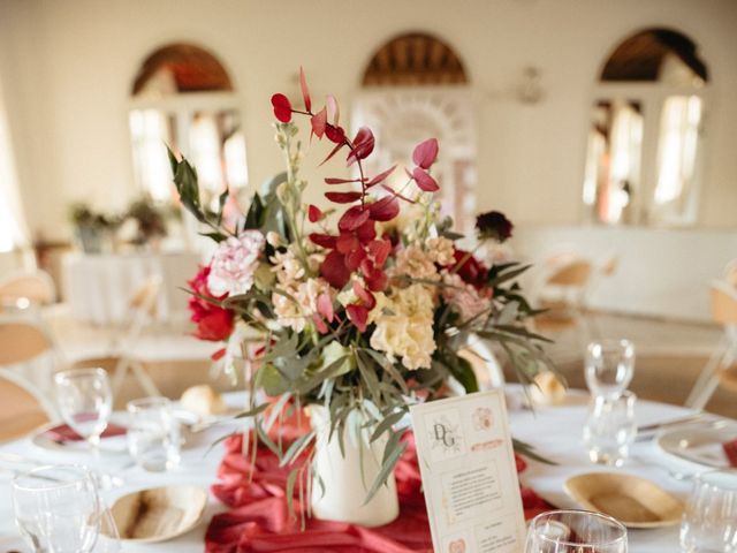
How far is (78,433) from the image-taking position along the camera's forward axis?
4.33 ft

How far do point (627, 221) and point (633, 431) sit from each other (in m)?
5.76

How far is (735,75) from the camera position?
5.86 meters

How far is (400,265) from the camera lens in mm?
818

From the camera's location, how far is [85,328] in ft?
18.0

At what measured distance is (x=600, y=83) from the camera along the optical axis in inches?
243

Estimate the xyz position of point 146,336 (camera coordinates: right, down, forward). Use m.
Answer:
(-2.02, 0.55, 5.22)

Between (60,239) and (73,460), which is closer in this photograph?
(73,460)

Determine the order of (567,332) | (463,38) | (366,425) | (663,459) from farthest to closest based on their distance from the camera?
(463,38), (567,332), (663,459), (366,425)

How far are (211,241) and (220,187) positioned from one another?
651cm

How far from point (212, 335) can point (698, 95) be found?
6567 millimetres

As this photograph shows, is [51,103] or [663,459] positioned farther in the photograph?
[51,103]

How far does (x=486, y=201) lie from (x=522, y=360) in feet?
19.2

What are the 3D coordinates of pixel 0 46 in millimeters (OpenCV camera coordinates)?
(-3887, -2427, 6059)

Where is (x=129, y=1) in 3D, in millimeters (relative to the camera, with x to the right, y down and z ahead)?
(-2676, -3075, 6422)

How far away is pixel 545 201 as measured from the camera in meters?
6.43

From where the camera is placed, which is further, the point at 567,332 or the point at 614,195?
the point at 614,195

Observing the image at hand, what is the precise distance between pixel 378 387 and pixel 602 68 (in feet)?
21.0

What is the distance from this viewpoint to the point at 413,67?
256 inches

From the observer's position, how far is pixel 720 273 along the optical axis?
552cm

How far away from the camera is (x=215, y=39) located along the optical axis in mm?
6469

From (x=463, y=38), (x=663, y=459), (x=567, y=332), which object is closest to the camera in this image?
(x=663, y=459)

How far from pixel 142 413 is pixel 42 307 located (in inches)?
218
